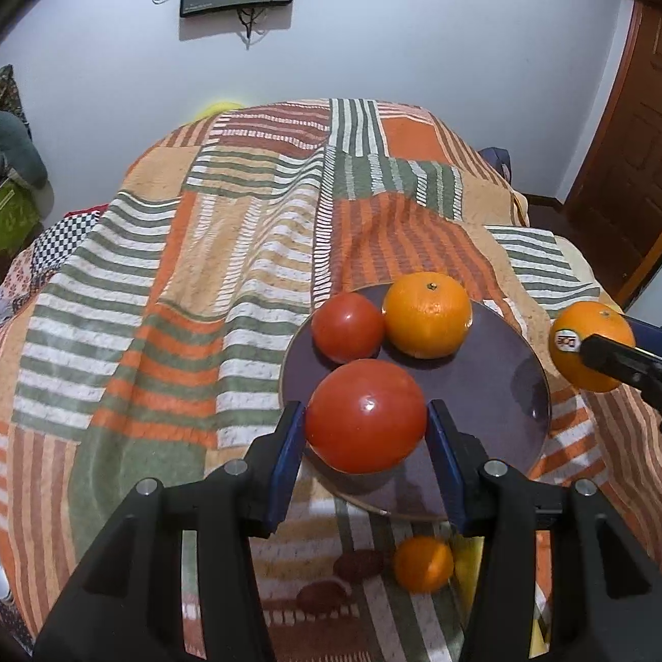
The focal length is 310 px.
In image coordinates where y increases downward, which object has the bigger y value: the red tomato at 366,414 or the small orange at 422,562?
=> the small orange
Would the part of the dark purple plate at 498,392 survive a crop that discards the left half of the image?
=> yes
Ranked by vertical place in the image, with rank 1 nearest the top edge, which of the small orange at 422,562 or the smaller tomato at 348,334 has the lower-numbered rank?
=> the smaller tomato
